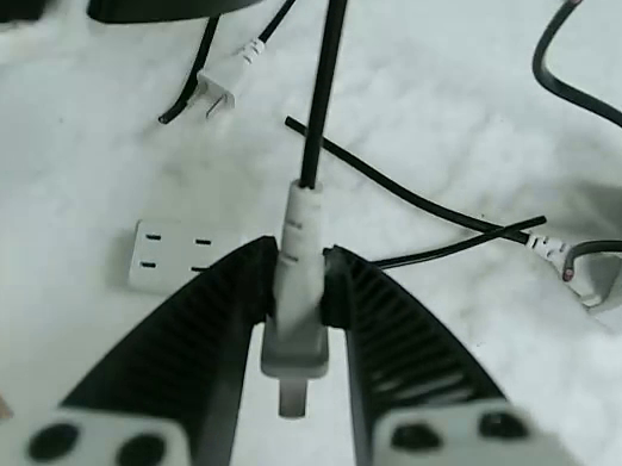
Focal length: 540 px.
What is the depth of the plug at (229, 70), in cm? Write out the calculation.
Physical size ≈ 2.1 cm
Endpoints: (223, 58), (242, 93)
Size in pixels = √((242 - 223)² + (93 - 58)²) = 40 px
Distance = focal length · physical size / size in pixels = 540 · 2.1 / 40 = 28.4 cm
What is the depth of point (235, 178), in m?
0.265
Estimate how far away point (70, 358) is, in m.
0.231
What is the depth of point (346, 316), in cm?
11.5
